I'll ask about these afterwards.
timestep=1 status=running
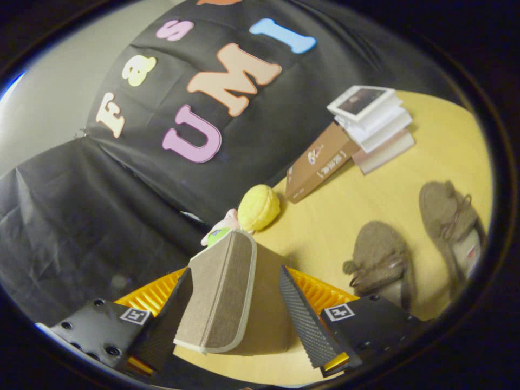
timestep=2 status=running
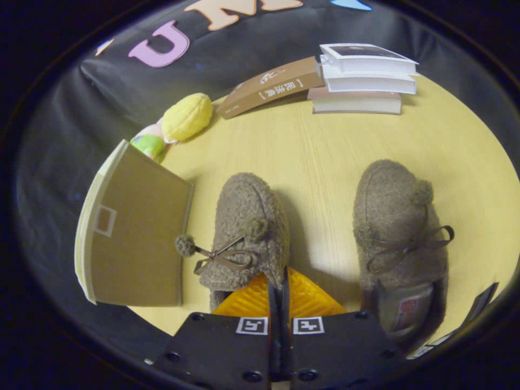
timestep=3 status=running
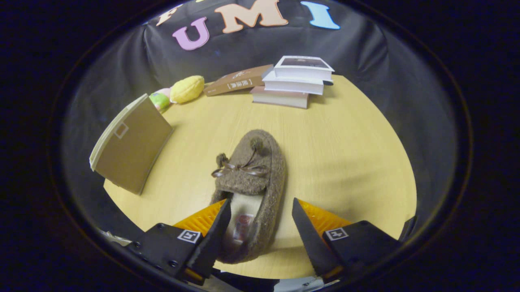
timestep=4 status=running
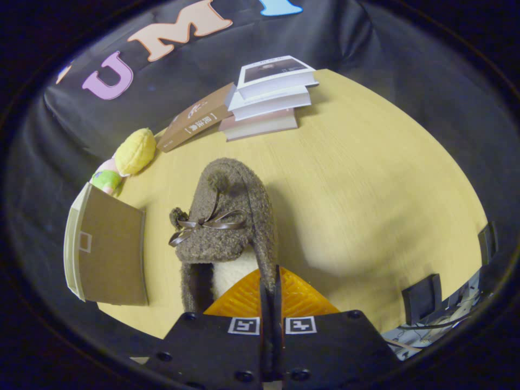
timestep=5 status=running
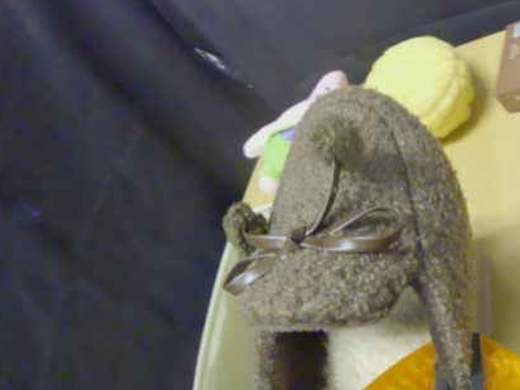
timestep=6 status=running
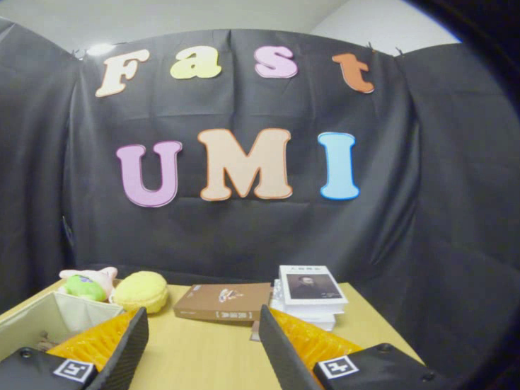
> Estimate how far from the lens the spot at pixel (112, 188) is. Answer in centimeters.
89.5 cm
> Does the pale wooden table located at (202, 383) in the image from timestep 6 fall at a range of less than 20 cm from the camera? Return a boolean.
false
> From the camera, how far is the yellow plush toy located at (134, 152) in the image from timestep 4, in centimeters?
43.4 cm
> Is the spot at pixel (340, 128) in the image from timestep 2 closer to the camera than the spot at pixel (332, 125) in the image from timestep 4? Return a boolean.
true
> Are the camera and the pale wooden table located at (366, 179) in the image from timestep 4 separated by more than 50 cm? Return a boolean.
false
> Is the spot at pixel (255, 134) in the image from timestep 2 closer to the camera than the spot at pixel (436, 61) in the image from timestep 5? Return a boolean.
true
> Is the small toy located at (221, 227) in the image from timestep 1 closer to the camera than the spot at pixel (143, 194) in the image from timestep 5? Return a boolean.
true
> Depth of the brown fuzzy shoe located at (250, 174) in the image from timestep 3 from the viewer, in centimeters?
16.6 cm
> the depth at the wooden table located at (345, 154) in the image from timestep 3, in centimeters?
23.6 cm
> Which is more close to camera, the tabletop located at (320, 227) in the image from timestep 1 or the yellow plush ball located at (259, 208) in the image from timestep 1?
the tabletop
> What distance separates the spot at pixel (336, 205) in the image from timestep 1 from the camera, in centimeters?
40.5 cm
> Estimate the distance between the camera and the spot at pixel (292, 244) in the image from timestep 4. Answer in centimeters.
23.9 cm
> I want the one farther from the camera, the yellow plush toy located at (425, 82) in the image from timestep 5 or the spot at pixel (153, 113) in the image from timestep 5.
the spot at pixel (153, 113) in the image from timestep 5
